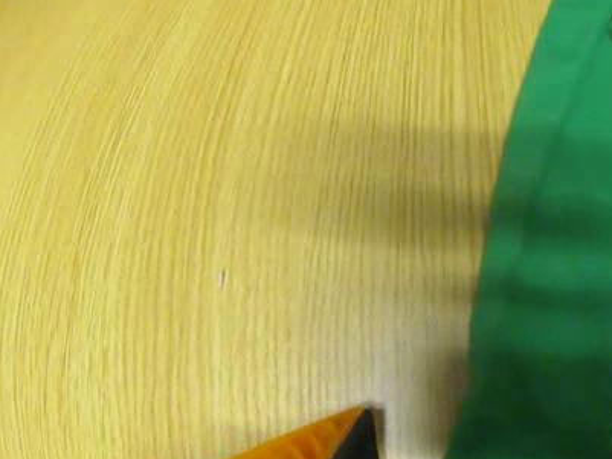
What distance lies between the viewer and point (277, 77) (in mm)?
227

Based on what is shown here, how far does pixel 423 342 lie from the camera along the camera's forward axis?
6.43 inches

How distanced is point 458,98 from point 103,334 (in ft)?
0.641

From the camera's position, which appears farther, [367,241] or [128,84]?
[128,84]

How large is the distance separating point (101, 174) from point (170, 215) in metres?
0.056

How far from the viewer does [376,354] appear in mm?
167

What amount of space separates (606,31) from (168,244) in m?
0.231

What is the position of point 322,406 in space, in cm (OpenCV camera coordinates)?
(0.2, 7.0, 16.5)

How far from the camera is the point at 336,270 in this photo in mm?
182

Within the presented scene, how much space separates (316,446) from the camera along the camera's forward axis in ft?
0.412

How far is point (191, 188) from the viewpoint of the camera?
0.214 metres

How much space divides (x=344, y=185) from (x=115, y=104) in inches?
5.84

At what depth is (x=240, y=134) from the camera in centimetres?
21.8

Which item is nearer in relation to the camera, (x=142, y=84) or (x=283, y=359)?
(x=283, y=359)

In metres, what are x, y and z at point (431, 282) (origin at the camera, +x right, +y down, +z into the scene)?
(0.044, 0.022, 0.171)

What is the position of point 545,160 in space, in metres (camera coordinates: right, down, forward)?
(0.091, -0.031, 0.170)

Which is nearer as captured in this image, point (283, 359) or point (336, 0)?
point (283, 359)

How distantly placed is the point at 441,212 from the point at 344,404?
0.089 m

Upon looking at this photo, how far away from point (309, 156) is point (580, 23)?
0.494 ft

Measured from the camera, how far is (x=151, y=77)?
0.821 feet

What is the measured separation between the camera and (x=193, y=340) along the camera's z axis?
0.188m
